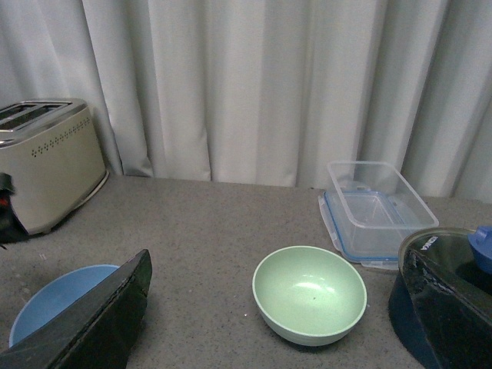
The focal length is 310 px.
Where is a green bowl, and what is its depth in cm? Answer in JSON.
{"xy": [310, 294], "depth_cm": 41.6}
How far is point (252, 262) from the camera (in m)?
0.48
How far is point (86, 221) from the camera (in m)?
0.59
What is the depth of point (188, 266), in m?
0.48
